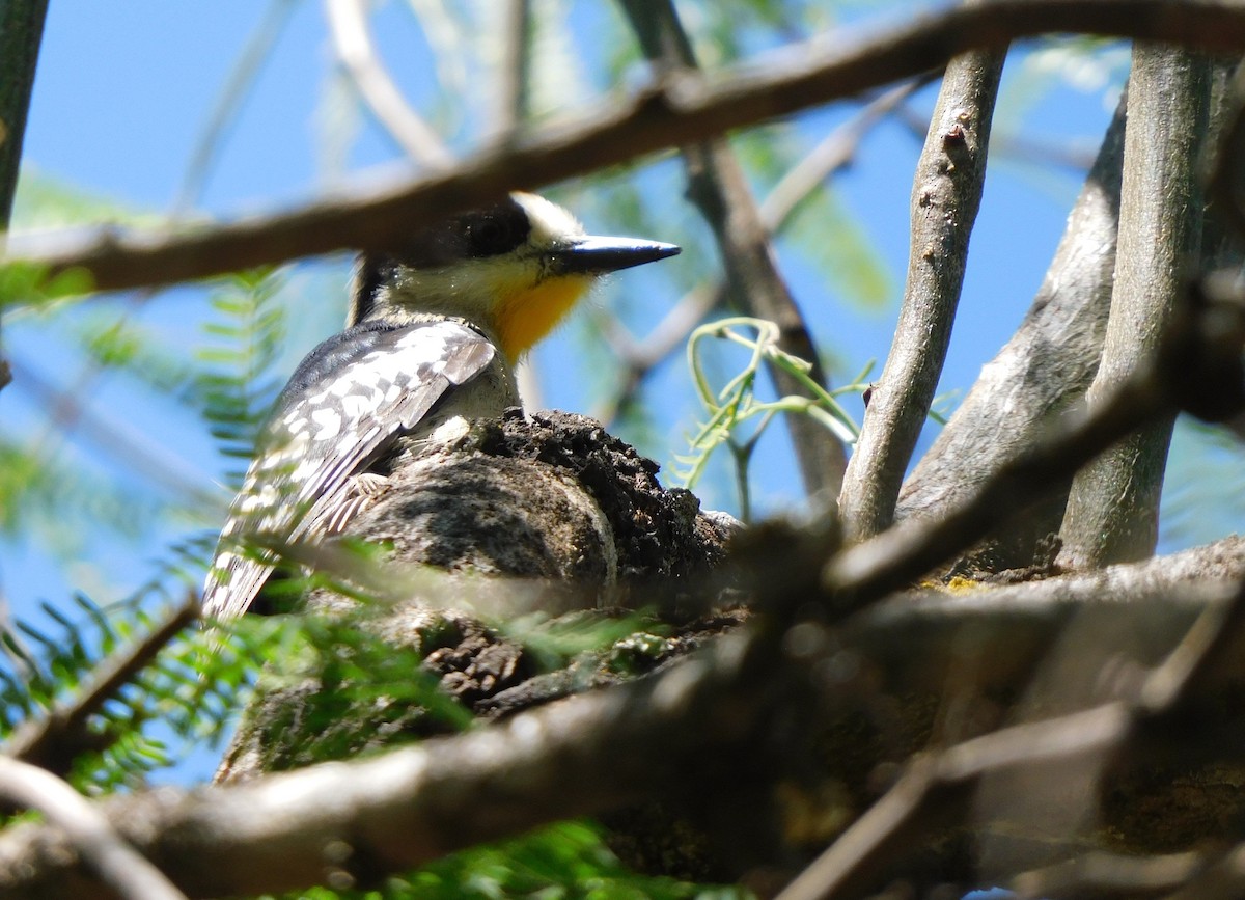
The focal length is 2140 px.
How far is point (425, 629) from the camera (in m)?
0.503
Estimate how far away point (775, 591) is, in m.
0.351
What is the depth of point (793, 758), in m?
0.358
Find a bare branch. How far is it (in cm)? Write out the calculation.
Pixel: (1141, 298)
Edges: (1101, 564), (1179, 51)
Apparent size = √((1179 − 1101)² + (564 − 51)²) = 519 px
Physical size ≈ 14.3 cm
Depth = focal length × physical size / apparent size = 2140 × 14.3 / 519 = 59.0 cm
